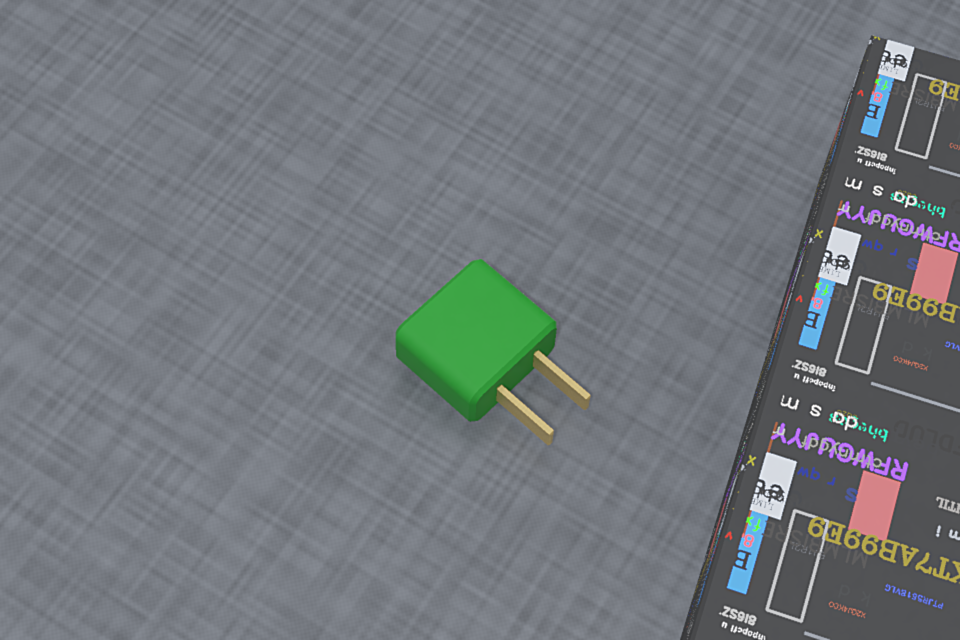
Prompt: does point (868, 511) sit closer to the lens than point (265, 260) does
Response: yes

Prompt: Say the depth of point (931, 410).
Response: 0.35 meters

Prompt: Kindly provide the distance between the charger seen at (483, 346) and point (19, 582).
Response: 0.12 meters

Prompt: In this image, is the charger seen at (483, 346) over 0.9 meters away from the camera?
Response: no

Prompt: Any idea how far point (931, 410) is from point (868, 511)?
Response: 0.03 meters

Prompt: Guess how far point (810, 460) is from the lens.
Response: 0.34 meters

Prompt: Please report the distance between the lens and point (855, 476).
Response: 0.34 meters

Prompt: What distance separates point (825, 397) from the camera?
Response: 0.35 meters

